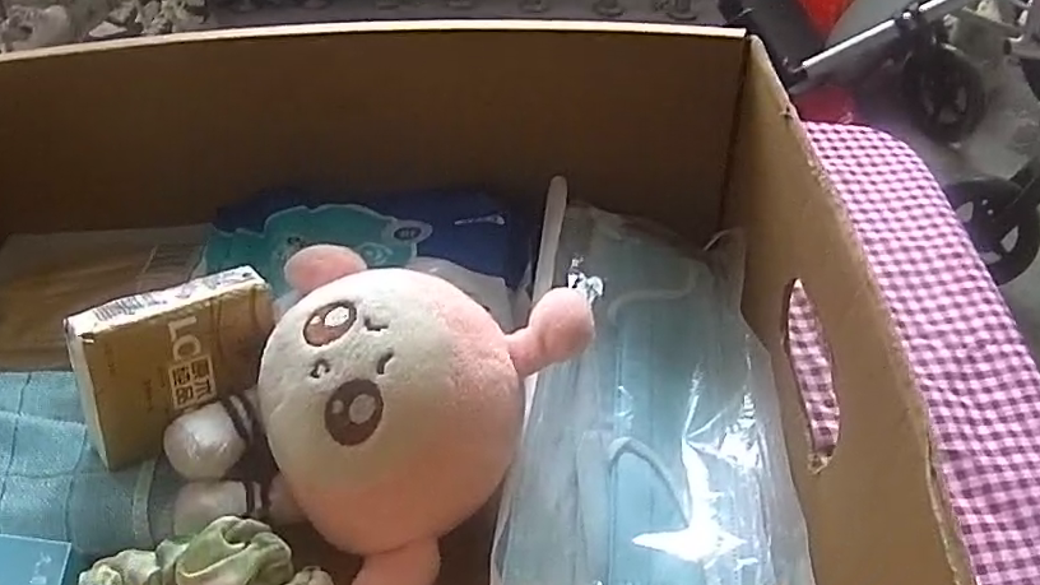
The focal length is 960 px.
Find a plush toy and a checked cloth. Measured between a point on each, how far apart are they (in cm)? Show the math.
Plush toy: pixel (391, 411), depth ≈ 27.5 cm
Checked cloth: pixel (1010, 404), depth ≈ 36.0 cm
Difference across the image ≈ 25.6 cm
Depth difference = 36.0 - 27.5 = 8.5 cm
Total distance = √(difference across the image² + depth difference²) = √(25.6² + 8.5²) = 27.0 cm
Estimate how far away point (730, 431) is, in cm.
32.2
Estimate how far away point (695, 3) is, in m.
1.641
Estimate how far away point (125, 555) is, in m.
0.280
